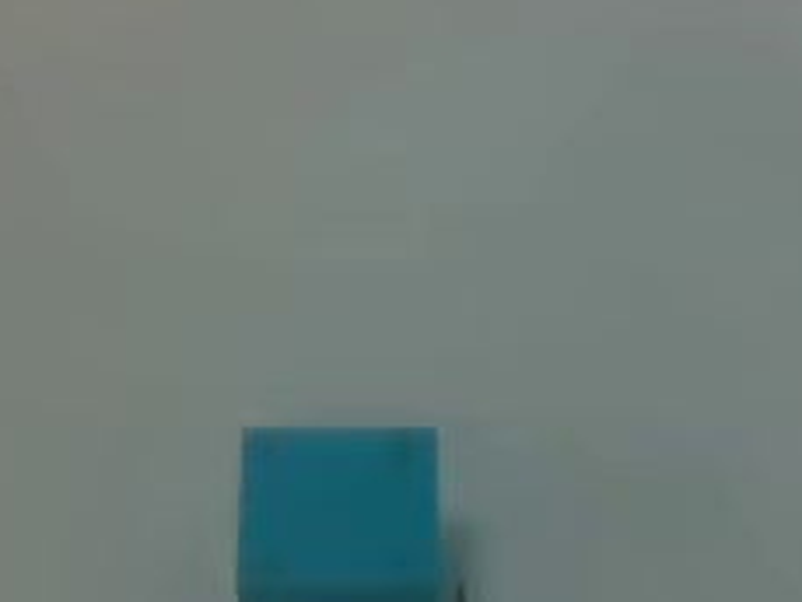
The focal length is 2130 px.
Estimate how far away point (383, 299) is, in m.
0.517
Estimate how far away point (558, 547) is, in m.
0.469
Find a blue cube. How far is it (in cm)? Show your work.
Pixel: (341, 561)
Endpoints: (239, 563), (443, 563)
Size in the image = 443 − 239 = 204 px
Real size ≈ 4.0 cm
Depth = focal length × real size ÷ size in the image = 2130 × 4.0 ÷ 204 = 41.8 cm
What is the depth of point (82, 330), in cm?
50.9
